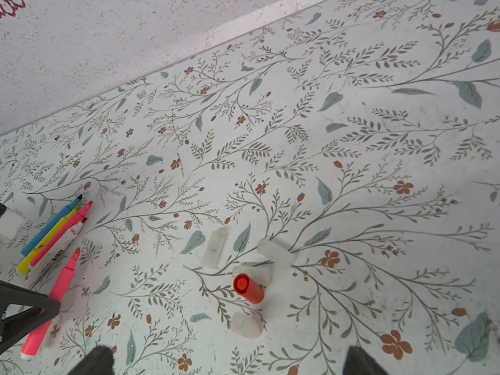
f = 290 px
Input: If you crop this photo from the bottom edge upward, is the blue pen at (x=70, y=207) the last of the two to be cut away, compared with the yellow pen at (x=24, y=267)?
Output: yes
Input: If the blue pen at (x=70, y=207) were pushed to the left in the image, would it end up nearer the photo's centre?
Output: no
